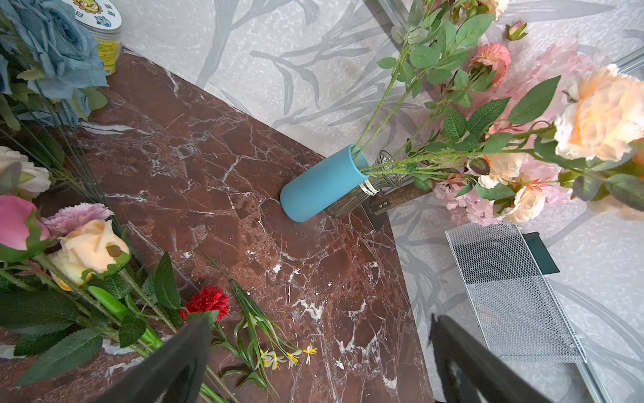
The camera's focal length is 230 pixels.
If a pointer landed on the blue vase when it was meant for the pink flower at pixel [70, 219], which direction would correct it, right or left?
left
Is the claim 'the blue vase is nearer the camera than the pink flower at pixel [70, 219]' false?
yes
If this picture were rotated 180 degrees, would the pink flower at pixel [70, 219] end up to the left or right of the blue vase?
right
Does the blue vase fail to be nearer the camera than the pink flower at pixel [70, 219]?
yes
